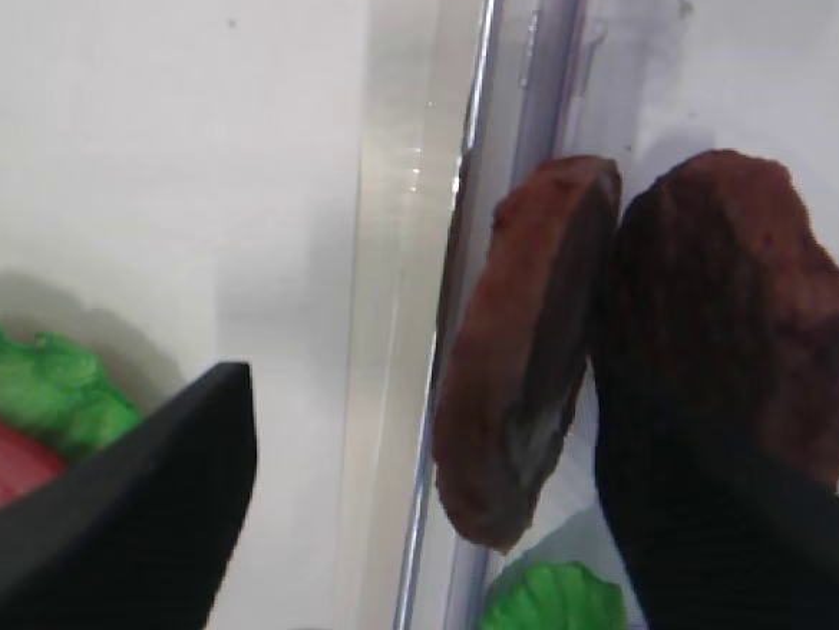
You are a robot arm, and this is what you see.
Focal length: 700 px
- range to the tomato slice @ (9,465) from gripper tips (millimeters): 114
